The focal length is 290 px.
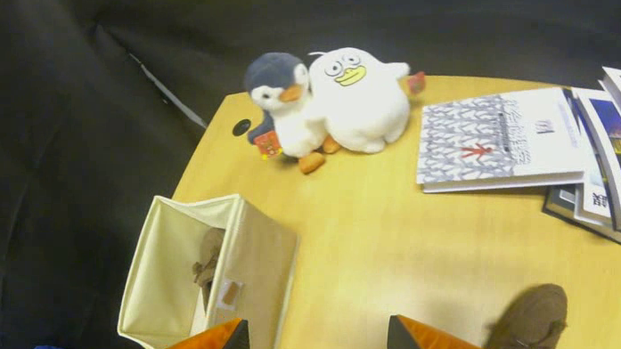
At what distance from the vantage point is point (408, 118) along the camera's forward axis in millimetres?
514

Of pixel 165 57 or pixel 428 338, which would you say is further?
pixel 165 57

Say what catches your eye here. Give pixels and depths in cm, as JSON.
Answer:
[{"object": "wooden table", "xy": [399, 251], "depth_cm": 38.4}, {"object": "cream fabric storage box", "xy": [252, 268], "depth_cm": 34.2}, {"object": "penguin", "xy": [283, 110], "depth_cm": 44.7}, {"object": "white duck", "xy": [361, 99], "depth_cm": 41.4}, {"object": "brown shoe", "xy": [208, 260], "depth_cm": 46.4}]

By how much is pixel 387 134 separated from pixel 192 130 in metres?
0.870

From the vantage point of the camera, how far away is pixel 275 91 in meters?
0.411

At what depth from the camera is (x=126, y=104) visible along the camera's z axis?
838 mm

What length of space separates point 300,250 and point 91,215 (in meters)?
0.789

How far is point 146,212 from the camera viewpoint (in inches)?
37.35

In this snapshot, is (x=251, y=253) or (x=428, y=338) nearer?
(x=428, y=338)

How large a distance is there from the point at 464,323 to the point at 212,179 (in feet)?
1.953

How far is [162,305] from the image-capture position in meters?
0.398

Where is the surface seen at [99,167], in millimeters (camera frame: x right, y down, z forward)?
(-700, -50, 791)

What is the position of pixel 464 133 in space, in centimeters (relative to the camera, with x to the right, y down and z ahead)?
(22.5, -7.6, 38.7)

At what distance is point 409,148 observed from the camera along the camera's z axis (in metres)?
0.477

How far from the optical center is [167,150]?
100.5cm

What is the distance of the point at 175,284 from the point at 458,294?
447mm

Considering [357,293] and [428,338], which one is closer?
[428,338]

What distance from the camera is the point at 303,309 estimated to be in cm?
39.0
